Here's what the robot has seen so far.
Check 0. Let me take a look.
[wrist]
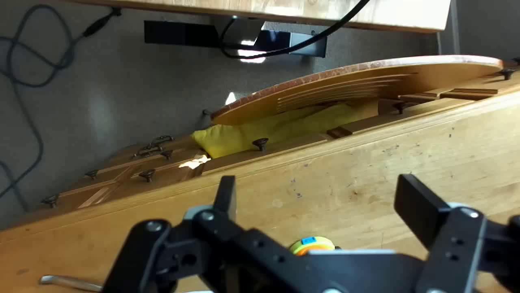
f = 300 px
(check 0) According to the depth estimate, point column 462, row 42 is 112.9 centimetres from the camera.
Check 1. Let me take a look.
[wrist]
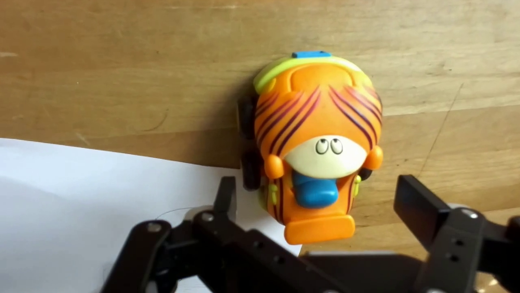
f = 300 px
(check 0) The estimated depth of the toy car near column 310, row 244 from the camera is 46.6 centimetres.
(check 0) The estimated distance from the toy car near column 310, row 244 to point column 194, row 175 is 21.5 centimetres.
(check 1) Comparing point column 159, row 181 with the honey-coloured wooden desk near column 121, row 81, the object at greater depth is point column 159, row 181.
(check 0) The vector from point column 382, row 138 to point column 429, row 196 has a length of 34.6 centimetres.
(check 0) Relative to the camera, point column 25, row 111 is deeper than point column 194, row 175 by 63.7 centimetres.
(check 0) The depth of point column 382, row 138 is 45.8 centimetres.
